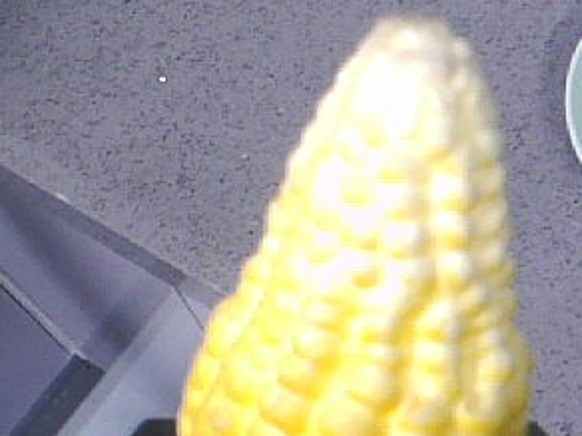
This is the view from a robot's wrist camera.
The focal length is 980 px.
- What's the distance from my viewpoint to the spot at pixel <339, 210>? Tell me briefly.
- It's about 9.8 centimeters away.
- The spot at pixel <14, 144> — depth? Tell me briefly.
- About 57.7 centimeters from the camera.
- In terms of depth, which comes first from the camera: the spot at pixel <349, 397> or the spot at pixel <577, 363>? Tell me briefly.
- The spot at pixel <349, 397> is closest.
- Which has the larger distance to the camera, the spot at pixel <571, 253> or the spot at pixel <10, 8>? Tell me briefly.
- It's the spot at pixel <10, 8>.
